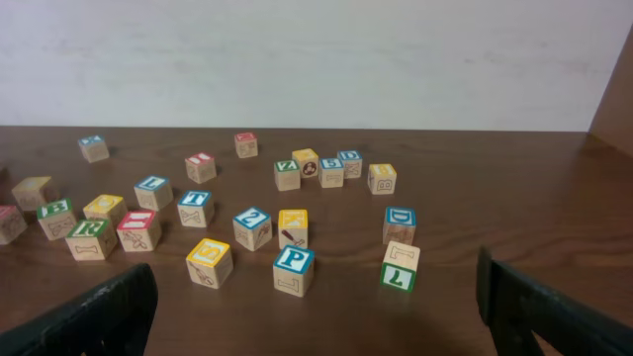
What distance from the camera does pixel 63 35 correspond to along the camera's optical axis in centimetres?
53.4

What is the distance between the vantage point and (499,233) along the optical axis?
1.235ft

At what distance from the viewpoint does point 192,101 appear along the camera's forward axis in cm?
59.6

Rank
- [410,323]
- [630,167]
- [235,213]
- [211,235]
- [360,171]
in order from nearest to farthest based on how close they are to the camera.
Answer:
[410,323]
[211,235]
[235,213]
[360,171]
[630,167]

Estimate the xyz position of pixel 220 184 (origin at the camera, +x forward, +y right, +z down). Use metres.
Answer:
(0.452, -0.131, 0.011)

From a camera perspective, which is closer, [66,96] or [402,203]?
[402,203]

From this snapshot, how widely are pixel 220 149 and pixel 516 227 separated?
447 millimetres

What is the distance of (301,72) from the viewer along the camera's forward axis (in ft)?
1.884

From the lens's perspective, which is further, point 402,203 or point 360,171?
point 360,171

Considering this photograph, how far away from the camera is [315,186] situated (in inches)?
17.82

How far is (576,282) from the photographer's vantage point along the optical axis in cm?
31.7

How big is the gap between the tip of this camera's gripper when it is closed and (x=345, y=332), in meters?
0.197

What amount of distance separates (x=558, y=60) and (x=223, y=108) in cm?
62.0

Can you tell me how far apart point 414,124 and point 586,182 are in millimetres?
283

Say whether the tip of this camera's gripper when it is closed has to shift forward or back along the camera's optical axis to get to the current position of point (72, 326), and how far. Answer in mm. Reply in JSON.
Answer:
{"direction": "back", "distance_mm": 31}

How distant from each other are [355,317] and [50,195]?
396 mm

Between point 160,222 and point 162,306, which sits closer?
point 162,306

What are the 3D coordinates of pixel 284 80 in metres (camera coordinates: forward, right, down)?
(0.581, -0.053, -0.174)

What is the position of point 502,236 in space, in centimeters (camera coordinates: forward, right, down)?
(37.3, 22.2, 7.1)

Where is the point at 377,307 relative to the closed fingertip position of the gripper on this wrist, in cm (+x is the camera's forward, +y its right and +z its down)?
(19.3, 5.8, 8.2)

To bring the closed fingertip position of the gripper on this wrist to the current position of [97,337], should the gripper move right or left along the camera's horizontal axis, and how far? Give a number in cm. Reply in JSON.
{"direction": "left", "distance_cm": 4.6}

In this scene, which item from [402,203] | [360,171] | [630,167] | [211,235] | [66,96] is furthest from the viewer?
[66,96]

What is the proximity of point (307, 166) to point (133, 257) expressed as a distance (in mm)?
237

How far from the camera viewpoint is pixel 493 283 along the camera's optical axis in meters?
0.089

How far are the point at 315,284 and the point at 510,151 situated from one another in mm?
454

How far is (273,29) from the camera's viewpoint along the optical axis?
537 millimetres

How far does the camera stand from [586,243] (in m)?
0.365
